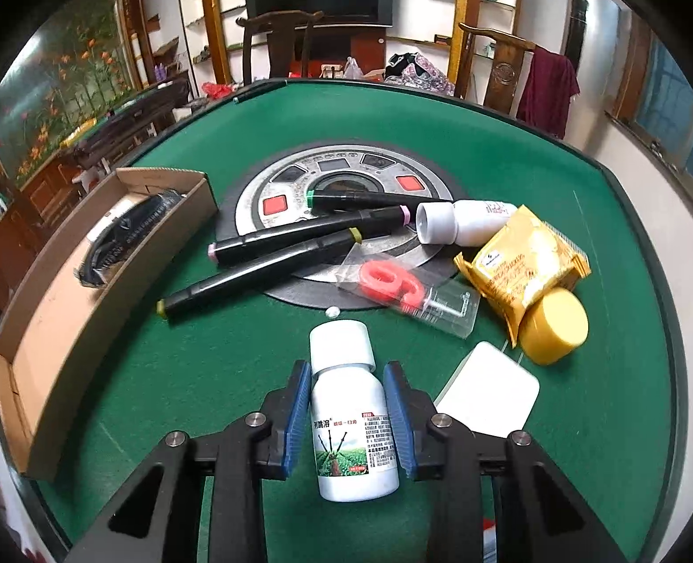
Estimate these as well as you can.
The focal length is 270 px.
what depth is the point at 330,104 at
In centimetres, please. roughly 38.7 cm
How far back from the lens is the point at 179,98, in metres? roughly 1.227 m
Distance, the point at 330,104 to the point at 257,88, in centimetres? roughly 26.2 cm
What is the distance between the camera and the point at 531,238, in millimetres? roughly 140 mm
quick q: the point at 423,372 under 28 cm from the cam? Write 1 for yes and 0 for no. 1
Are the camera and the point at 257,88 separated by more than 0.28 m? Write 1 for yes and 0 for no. 1
